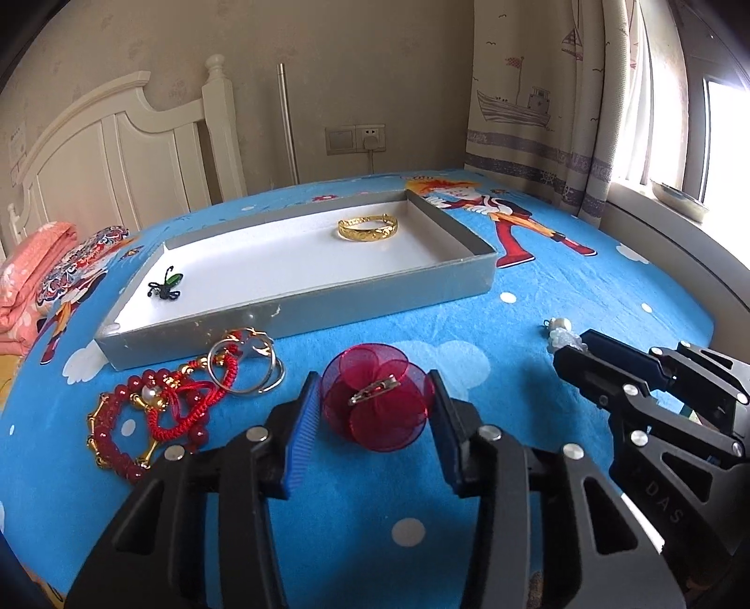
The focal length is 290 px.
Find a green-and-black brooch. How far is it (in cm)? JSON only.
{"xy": [164, 286], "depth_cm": 21.9}
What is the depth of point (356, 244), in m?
0.27
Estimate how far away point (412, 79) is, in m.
0.65
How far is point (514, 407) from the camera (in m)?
0.13
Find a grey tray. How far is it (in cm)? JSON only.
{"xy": [328, 305], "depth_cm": 16.9}
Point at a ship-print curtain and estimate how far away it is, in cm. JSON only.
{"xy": [538, 108], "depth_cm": 43.5}
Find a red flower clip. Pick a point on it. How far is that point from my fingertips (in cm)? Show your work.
Where the fingertips would meet: at (373, 383), depth ≈ 13.1 cm
Red flower clip: at (377, 404), depth ≈ 10.2 cm
Ahead = object depth − fingertip depth = 10.2 − 13.1 = -2.9 cm
Right of the fingertips ≈ 0.1 cm
Down from the fingertips ≈ 0.0 cm
Total distance = √(ahead² + right² + down²) = √((-2.9)² + 0.1² + 0.0²) = 2.9 cm
